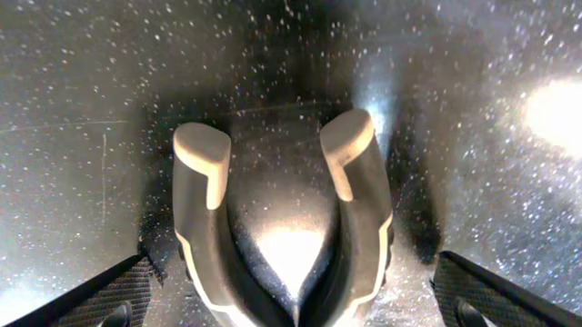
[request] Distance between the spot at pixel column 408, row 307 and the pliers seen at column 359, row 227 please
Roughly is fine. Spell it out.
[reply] Six centimetres
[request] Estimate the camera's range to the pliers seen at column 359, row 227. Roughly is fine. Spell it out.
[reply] Seven centimetres
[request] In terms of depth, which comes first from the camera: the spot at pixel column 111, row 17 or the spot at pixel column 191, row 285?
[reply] The spot at pixel column 111, row 17
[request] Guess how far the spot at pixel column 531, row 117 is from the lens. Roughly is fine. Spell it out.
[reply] Eight centimetres
